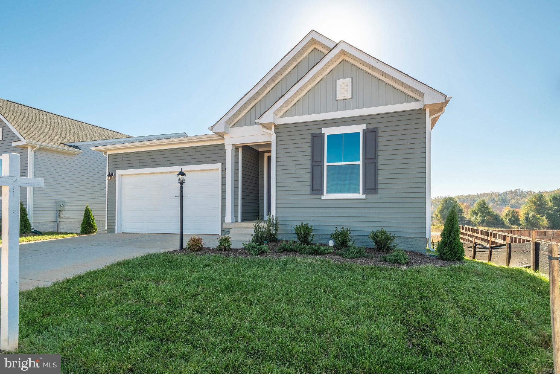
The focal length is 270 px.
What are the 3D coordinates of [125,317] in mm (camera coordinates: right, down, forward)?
(-1656, 1402, 2934)

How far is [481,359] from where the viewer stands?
7.46ft

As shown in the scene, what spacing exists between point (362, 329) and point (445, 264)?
347cm

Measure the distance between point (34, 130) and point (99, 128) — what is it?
5086 millimetres

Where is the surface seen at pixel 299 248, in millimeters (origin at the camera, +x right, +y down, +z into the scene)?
(425, 1369, 6102)

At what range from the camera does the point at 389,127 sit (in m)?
6.46

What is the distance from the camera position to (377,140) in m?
6.52

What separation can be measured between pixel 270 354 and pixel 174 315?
49.4 inches

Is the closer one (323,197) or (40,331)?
(40,331)

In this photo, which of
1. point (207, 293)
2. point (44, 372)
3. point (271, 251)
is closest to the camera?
point (44, 372)

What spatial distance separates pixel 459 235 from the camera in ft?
18.7

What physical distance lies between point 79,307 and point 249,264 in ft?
8.24

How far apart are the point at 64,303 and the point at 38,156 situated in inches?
471

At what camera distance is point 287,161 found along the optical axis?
7.33 m

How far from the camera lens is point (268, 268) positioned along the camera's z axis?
472 cm

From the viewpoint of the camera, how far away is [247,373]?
2.04 m

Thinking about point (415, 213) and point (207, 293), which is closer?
point (207, 293)

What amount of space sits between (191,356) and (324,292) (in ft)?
6.37

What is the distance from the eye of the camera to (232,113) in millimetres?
8242

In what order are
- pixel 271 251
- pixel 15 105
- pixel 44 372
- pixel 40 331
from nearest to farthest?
pixel 44 372
pixel 40 331
pixel 271 251
pixel 15 105

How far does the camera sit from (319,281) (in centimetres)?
402

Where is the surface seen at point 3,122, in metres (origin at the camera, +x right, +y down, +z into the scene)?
(-12.40, -2.87, 12.23)

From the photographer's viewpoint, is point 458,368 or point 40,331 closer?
point 458,368
